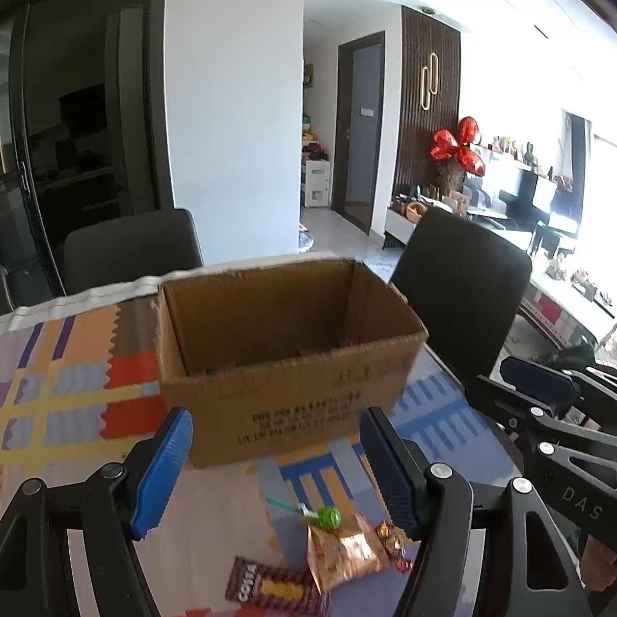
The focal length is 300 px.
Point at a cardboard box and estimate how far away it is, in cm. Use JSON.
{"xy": [253, 351], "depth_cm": 39.7}
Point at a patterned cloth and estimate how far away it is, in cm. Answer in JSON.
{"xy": [67, 395], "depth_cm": 36.5}
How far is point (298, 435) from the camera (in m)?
0.294
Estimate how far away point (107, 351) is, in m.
0.440
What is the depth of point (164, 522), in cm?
24.7
